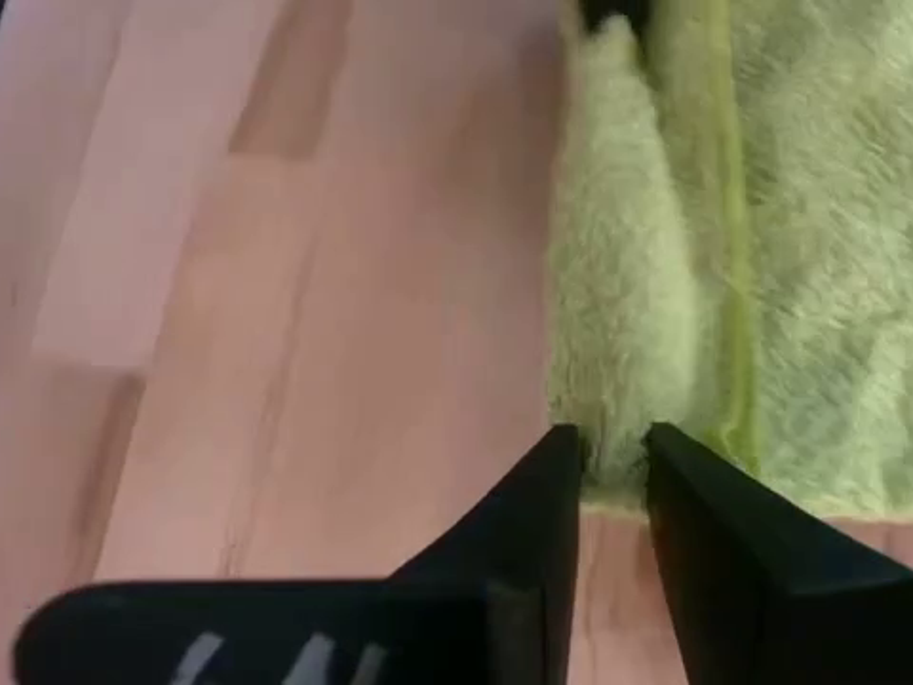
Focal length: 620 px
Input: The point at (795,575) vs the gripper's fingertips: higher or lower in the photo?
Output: The point at (795,575) is lower in the photo.
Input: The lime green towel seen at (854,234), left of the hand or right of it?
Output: Confirmed: right.
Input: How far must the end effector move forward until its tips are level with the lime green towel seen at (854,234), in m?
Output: 0.054 metres or so.
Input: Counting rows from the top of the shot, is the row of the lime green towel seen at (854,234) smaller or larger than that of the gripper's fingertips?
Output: The row number is smaller for the lime green towel seen at (854,234).
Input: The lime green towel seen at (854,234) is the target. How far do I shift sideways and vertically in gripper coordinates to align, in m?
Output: The gripper should go 0.064 metres right and 0.028 metres up.
